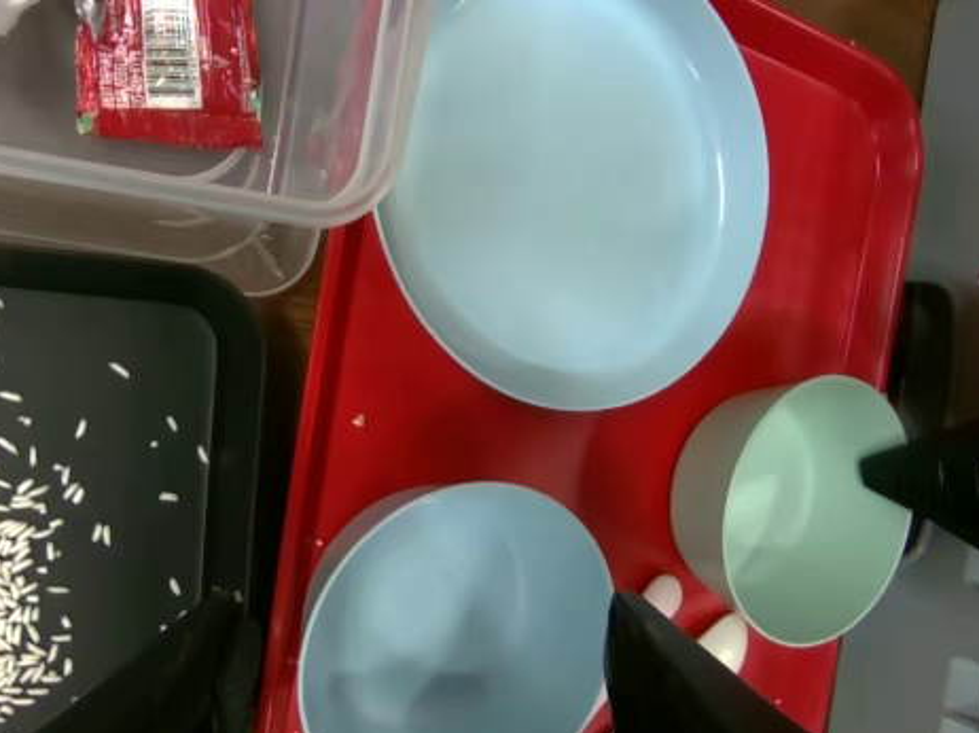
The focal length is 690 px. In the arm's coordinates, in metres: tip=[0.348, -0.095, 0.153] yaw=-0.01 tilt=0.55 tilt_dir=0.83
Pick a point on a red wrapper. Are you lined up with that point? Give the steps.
Red wrapper: pixel (168, 70)
Going straight down, the gripper lands at: (265, 463)
Offset right in the image ≈ -0.029 m
Offset up in the image ≈ 0.124 m
Image right, in the arm's axes = (cos(yaw), sin(yaw)) = (cos(-0.01), sin(-0.01)) = (1.000, -0.010)
Image up, in the arm's axes = (-sin(yaw), cos(yaw)) = (0.010, 1.000)
Move = offset right × image right + offset up × image up = -0.029 × (1.000, -0.010) + 0.124 × (0.010, 1.000) = (-0.028, 0.124) m
New position = tip + move = (0.348, -0.095) + (-0.028, 0.124) = (0.320, 0.029) m
Distance to move = √((-0.028)² + 0.124²) = 0.127 m
Lined up (within 0.02 m)? 0.127 ≥ 0.02, so no
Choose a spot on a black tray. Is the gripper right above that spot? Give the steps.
Black tray: pixel (149, 316)
Going straight down, the gripper lands at: (265, 463)
Offset right in the image ≈ -0.035 m
Offset up in the image ≈ 0.048 m
Image right, in the arm's axes = (cos(yaw), sin(yaw)) = (cos(-0.01), sin(-0.01)) = (1.000, -0.010)
Image up, in the arm's axes = (-sin(yaw), cos(yaw)) = (0.010, 1.000)
Move = offset right × image right + offset up × image up = -0.035 × (1.000, -0.010) + 0.048 × (0.010, 1.000) = (-0.035, 0.048) m
New position = tip + move = (0.348, -0.095) + (-0.035, 0.048) = (0.313, -0.047) m
Distance to move = √((-0.035)² + 0.048²) = 0.059 m
Lined up (within 0.02 m)? 0.059 ≥ 0.02, so no
